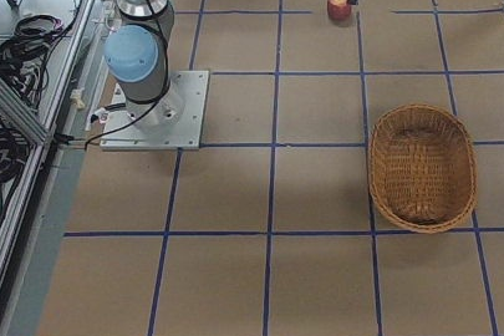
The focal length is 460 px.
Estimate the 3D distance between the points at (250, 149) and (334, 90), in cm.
29.0
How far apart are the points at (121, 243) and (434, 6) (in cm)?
112.3
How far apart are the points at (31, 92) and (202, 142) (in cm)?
132.8
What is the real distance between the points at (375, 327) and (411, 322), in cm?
7.7
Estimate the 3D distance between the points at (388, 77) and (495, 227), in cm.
50.1
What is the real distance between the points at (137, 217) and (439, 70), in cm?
89.4
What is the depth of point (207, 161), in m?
1.159
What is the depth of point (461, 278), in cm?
100.7
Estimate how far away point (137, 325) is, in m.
0.961
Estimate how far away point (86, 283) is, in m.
1.005
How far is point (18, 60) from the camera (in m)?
2.152
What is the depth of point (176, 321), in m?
0.968
